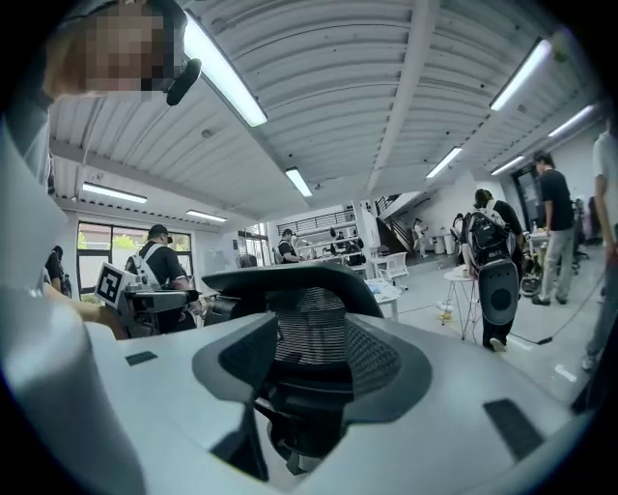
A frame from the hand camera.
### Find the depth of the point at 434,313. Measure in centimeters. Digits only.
164.7

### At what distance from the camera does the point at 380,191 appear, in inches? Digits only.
164.5

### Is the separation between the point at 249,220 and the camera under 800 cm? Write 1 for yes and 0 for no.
1

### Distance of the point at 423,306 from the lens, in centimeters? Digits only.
196.2

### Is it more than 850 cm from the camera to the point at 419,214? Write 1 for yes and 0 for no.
0

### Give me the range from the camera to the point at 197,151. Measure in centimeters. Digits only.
161.1

